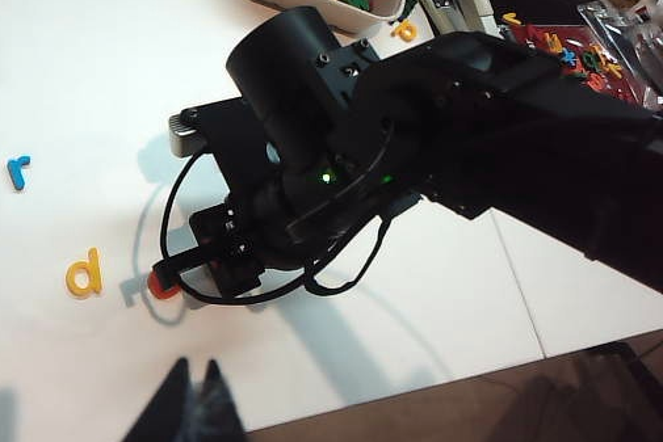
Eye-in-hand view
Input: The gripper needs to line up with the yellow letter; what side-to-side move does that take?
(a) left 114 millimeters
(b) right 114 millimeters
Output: a
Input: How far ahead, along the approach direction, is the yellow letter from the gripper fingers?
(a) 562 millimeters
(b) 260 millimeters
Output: b
